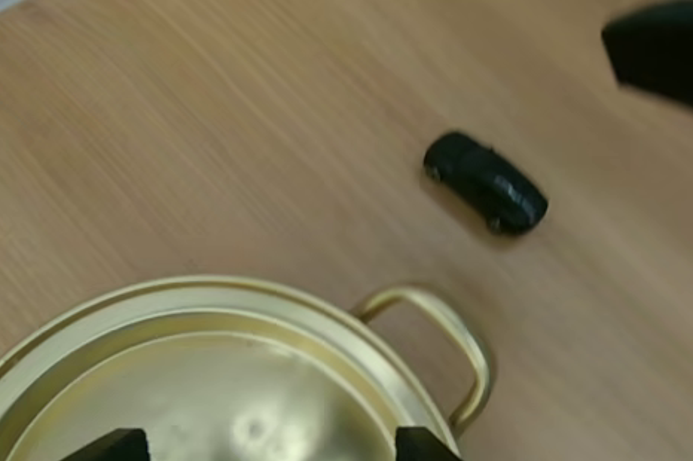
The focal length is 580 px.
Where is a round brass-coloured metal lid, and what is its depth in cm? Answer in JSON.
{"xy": [269, 402], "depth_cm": 19.5}
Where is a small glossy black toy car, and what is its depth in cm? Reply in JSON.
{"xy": [481, 176], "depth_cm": 28.6}
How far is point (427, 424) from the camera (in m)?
0.192
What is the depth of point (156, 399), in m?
0.193
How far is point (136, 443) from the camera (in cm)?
11.4
